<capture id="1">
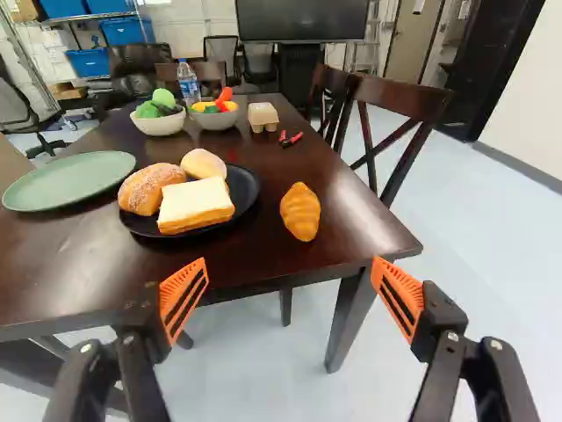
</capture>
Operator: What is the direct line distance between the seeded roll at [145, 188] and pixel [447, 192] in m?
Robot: It's about 2.085m.
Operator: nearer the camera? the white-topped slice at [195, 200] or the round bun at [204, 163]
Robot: It's the white-topped slice.
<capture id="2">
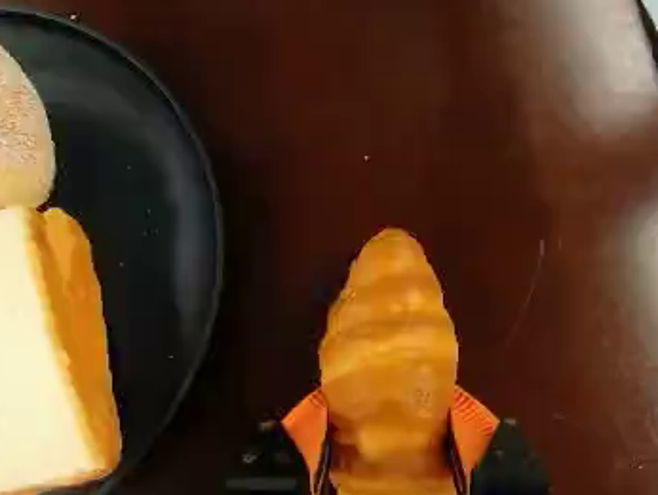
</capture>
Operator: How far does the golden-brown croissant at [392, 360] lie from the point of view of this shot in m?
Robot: I'd say 0.163m.
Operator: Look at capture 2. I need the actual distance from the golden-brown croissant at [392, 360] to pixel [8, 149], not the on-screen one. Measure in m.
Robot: approx 0.174m
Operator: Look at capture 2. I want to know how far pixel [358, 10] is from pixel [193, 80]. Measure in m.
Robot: The distance is about 0.094m.
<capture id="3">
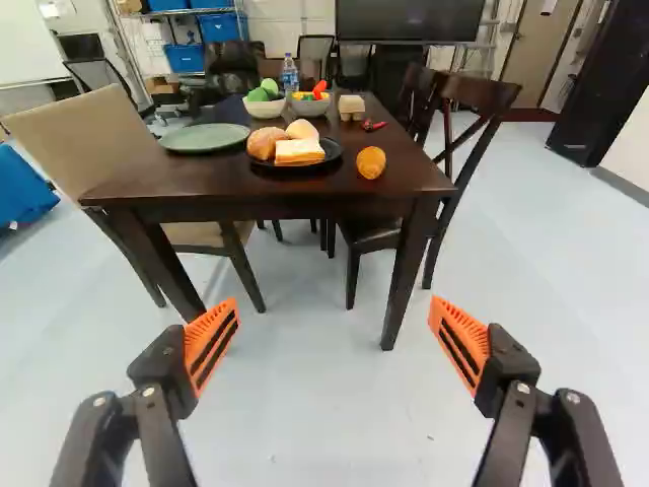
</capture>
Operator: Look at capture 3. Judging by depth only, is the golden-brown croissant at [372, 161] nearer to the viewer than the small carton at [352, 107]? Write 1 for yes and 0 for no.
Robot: 1
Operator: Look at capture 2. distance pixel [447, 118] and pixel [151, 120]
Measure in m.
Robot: Just about 0.145m.
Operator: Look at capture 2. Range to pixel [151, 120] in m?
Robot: It's about 0.245m away.
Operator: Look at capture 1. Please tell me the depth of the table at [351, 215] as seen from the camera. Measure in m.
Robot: It's 0.383m away.
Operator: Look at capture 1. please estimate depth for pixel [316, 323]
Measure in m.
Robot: The camera is 0.930m from pixel [316, 323].
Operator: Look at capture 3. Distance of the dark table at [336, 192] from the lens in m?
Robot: That's 0.502m.
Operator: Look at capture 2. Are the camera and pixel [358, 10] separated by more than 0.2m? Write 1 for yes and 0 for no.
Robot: 1
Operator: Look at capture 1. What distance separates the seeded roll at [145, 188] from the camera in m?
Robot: 0.364m.
